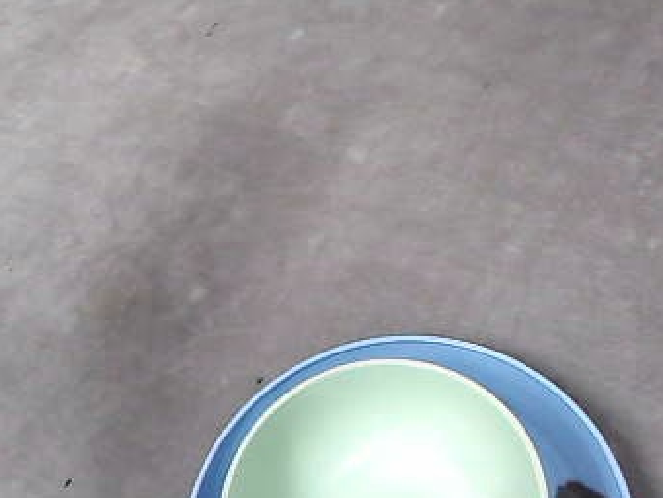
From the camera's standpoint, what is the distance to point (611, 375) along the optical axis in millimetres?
438

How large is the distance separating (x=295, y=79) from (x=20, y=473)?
0.326 metres

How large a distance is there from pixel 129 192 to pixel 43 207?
0.068m

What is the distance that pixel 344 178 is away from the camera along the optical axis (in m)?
0.558

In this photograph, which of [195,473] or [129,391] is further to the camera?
[129,391]

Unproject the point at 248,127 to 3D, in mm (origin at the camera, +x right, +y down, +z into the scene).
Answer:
(-57, -84, 610)

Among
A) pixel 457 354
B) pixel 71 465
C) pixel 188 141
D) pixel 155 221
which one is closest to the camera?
pixel 457 354

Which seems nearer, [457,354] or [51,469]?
[457,354]

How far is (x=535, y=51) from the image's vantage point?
583 millimetres

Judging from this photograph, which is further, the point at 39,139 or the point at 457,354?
the point at 39,139

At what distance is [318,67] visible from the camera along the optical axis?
0.631 m

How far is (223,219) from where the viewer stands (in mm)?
562

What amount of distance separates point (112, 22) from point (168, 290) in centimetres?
30.2

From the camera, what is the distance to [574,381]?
44.2 cm

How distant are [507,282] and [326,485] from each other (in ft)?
0.483

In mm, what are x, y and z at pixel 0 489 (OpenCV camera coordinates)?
(-187, 136, 476)

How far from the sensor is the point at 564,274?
478 mm

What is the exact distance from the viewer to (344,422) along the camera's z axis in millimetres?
424

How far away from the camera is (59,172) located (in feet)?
2.080

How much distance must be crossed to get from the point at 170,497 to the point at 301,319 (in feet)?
0.403

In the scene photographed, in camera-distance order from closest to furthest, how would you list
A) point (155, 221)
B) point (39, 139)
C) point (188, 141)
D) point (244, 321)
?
point (244, 321) → point (155, 221) → point (188, 141) → point (39, 139)

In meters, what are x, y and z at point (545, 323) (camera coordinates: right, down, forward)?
(0.108, 0.038, 0.463)

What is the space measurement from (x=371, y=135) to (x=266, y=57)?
0.126 meters
